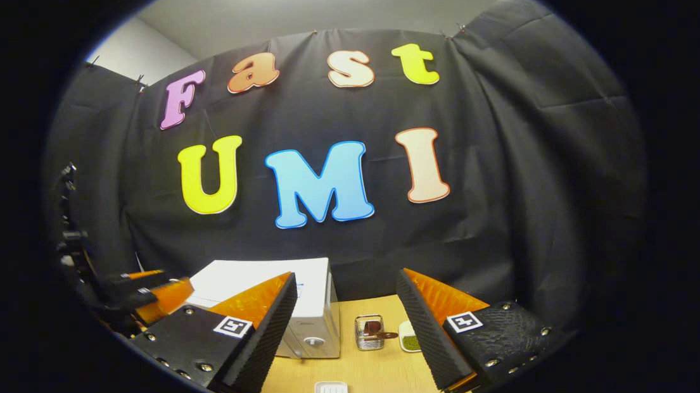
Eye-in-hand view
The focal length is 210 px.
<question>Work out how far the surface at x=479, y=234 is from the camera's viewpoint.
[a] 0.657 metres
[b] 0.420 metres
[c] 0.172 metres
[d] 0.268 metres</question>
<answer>a</answer>
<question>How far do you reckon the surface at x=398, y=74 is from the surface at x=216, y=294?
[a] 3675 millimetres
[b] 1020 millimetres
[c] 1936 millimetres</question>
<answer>b</answer>
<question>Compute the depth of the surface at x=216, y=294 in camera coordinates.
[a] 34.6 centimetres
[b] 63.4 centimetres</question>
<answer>a</answer>
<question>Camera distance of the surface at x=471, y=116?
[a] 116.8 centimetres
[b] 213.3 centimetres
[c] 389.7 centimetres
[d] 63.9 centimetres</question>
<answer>d</answer>
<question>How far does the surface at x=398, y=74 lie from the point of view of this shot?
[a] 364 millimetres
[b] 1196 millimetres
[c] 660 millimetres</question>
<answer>c</answer>
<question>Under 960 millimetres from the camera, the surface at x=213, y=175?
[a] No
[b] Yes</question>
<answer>b</answer>
